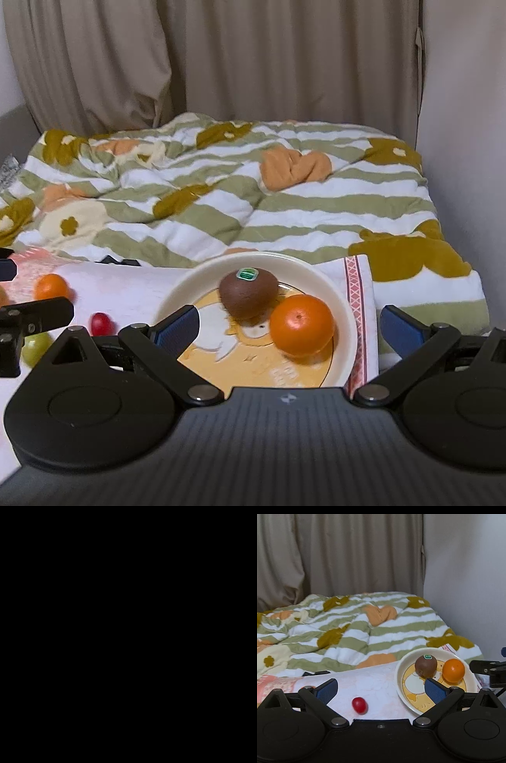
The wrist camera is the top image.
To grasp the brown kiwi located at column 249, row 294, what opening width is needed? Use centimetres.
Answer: About 6cm.
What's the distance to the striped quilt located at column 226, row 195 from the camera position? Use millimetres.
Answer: About 719mm.
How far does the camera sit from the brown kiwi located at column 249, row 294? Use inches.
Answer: About 11in.
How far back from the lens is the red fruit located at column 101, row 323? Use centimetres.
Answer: About 27cm.
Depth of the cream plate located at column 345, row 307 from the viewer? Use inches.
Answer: About 10in.
